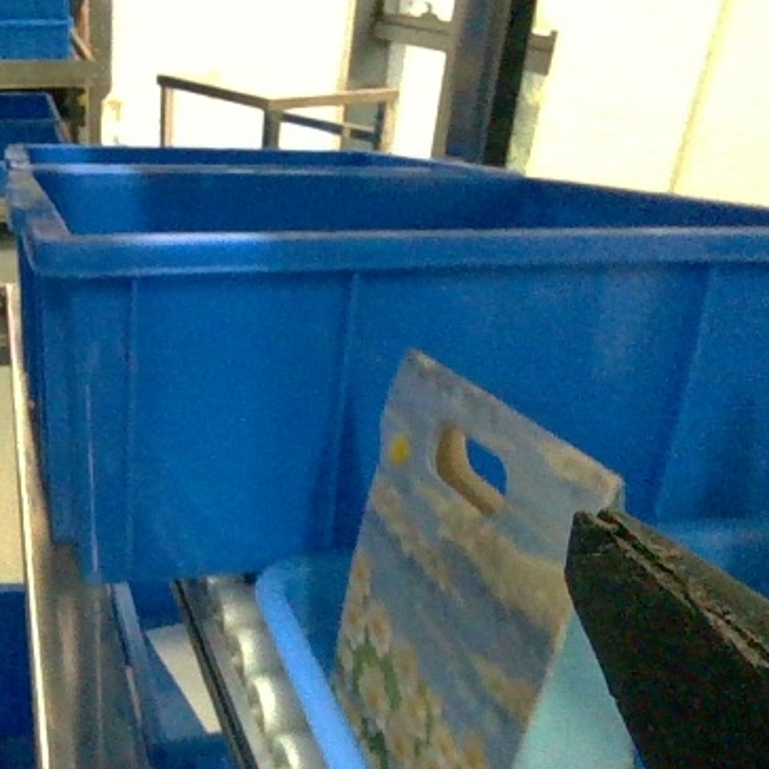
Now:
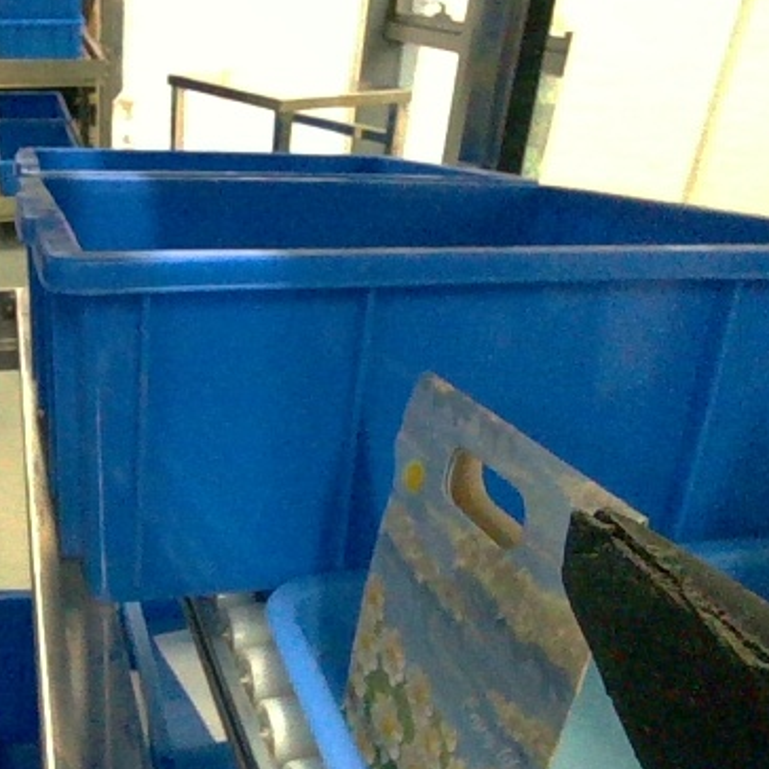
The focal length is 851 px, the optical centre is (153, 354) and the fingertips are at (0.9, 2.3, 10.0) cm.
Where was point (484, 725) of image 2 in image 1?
[468, 689]
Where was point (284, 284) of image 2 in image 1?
[271, 267]
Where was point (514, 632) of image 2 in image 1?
[496, 597]
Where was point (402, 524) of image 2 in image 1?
[388, 498]
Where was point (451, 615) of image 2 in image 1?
[435, 584]
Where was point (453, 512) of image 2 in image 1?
[437, 484]
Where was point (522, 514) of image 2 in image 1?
[503, 482]
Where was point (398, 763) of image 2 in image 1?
[385, 733]
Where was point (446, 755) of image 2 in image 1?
[431, 721]
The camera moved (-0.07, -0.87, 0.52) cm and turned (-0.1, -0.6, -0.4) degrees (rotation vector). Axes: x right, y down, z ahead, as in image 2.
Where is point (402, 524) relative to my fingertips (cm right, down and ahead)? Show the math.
In image 1: (388, 498)
Lens distortion: small
Without the rotation = (388, 498) rotated by (0.1, 0.6, 0.4) degrees = (397, 499)
Parallax in y = 499 − 524 = -25 px
Pixels from centre = 499 − 354 = 145 px
Depth = (focal length × move down − pixels from centre × move ahead) ÷ parallax = (851 × (-0.87) − 145 × 0.52) ÷ (-25) = (-740.37 − 75.4) ÷ (-25) = -815.77 ÷ (-25) = 32.6 cm
Right of the camera = (x − centre x) × depth ÷ focal length = (402 − 153) × 32.6 ÷ 851 = 9.5 cm
Down from the camera = (y − centre y) × depth ÷ focal length = (524 − 354) × 32.6 ÷ 851 = 6.5 cm
Offset = (right, down, depth) − fingertips = (9.5, 6.5, 32.6) − (0.9, 2.3, 10.0) = (8.6, 4.2, 22.6) cm
Between the fingers? no
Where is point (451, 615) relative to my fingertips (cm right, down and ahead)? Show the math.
In image 1: (435, 584)
Lens distortion: small
Without the rotation = (435, 584) rotated by (0.1, 0.6, 0.4) degrees = (443, 585)
Parallax in y = 585 − 615 = -30 px
Pixels from centre = 585 − 354 = 231 px
Depth = (focal length × move down − pixels from centre × move ahead) ÷ parallax = (851 × (-0.87) − 231 × 0.52) ÷ (-30) = (-740.37 − 120.12) ÷ (-30) = -860.49 ÷ (-30) = 28.7 cm
Right of the camera = (x − centre x) × depth ÷ focal length = (451 − 153) × 28.7 ÷ 851 = 10.1 cm
Down from the camera = (y − centre y) × depth ÷ focal length = (615 − 354) × 28.7 ÷ 851 = 8.8 cm
Offset = (right, down, depth) − fingertips = (10.1, 8.8, 28.7) − (0.9, 2.3, 10.0) = (9.2, 6.5, 18.7) cm
Between the fingers? no
